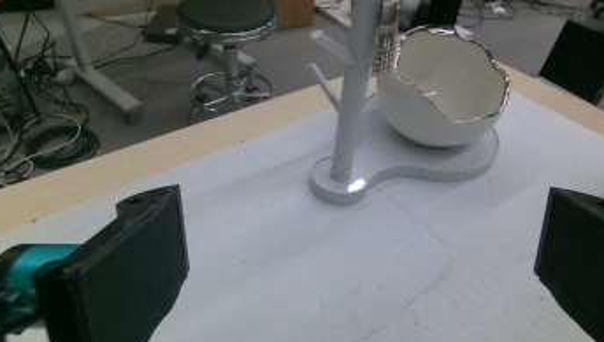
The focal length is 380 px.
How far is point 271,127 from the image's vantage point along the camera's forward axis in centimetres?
47.7

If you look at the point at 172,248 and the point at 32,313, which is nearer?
the point at 32,313

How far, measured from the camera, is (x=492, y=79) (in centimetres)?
40.3

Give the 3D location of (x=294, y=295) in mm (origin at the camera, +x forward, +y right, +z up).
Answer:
(287, -6, -95)

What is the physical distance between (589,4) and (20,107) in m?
3.91

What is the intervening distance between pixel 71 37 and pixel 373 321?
1.72 meters

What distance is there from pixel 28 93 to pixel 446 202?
5.156 ft

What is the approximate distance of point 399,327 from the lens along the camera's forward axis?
271mm

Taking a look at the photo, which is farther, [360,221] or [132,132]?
[132,132]

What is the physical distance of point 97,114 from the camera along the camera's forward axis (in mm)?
1538

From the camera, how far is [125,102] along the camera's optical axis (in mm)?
1491

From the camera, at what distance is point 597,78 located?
170.6 cm

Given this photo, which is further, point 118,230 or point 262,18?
point 262,18

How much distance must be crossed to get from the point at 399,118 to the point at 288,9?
2.07m

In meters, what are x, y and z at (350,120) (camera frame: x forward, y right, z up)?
(0.321, 0.041, 0.043)

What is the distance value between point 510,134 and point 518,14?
2.85m

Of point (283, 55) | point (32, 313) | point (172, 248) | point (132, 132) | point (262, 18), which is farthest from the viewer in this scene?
point (283, 55)

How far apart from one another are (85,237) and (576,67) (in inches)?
85.26

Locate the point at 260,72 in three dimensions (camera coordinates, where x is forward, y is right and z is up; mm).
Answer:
(1880, -197, 476)

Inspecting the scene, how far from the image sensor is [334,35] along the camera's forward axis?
7.367 ft

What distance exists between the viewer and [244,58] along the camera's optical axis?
1.81 meters

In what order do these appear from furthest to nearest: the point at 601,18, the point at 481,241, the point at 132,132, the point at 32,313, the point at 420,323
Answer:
1. the point at 601,18
2. the point at 132,132
3. the point at 481,241
4. the point at 420,323
5. the point at 32,313

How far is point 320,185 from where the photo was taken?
0.36 meters
